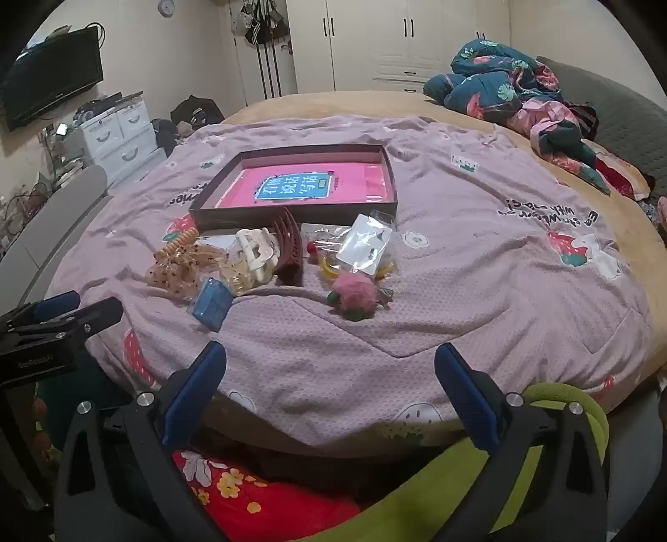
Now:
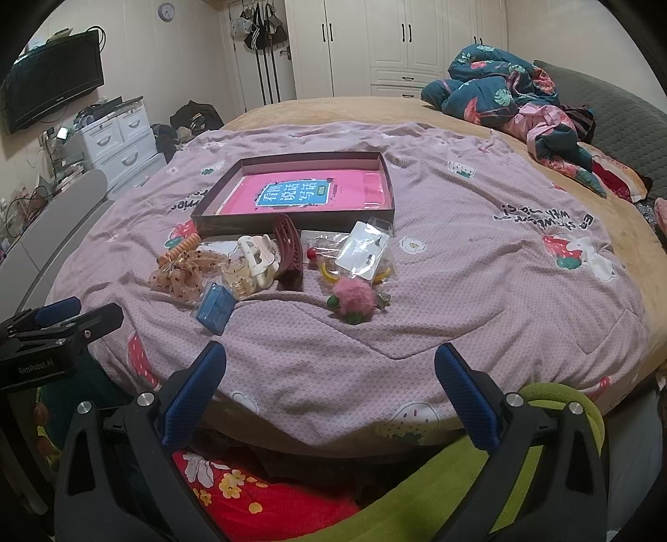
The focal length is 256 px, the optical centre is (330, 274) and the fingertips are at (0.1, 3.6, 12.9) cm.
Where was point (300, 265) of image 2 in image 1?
[300, 260]
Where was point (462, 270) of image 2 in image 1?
[467, 266]
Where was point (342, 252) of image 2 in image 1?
[343, 245]
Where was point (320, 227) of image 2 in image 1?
[321, 221]
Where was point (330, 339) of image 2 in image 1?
[330, 336]
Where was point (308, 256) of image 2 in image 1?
[308, 250]
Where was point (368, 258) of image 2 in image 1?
[370, 252]
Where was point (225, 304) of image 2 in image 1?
[222, 300]
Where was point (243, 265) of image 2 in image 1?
[241, 259]
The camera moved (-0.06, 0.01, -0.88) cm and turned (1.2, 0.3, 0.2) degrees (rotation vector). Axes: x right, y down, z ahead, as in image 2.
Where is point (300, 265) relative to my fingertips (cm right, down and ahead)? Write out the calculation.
Match in image 1: (300, 260)
Lens distortion: small
Corrected for the turn = (300, 260) rotated by (-1.2, -0.3, -0.2) degrees = (299, 265)
Disparity in x = 299 - 300 = -1 px, too small to triangulate
Depth by eye ≈ 27.3 cm
Right of the camera = (x - centre x) · depth / focal length = (300 - 330) · 27.3 / 256 = -3.2 cm
Down from the camera = (y - centre y) · depth / focal length = (265 - 274) · 27.3 / 256 = -1.0 cm
From the fingertips = (right, down, depth) - fingertips = (-3.2, -1.0, 27.3) - (0.1, 3.6, 12.9) = (-3.3, -4.6, 14.4) cm
Would closing now pinch that exact spot? no
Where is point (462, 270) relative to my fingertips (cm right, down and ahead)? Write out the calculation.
Match in image 1: (467, 266)
Lens distortion: too large to triangulate
Depth by eye ≈ 26.5 cm
Right of the camera ≈ 15.1 cm
Down from the camera ≈ -0.4 cm
From the fingertips = (right, down, depth) - fingertips = (15.1, -0.4, 26.5) - (0.1, 3.6, 12.9) = (15.0, -4.0, 13.6) cm
Would closing now pinch that exact spot? no
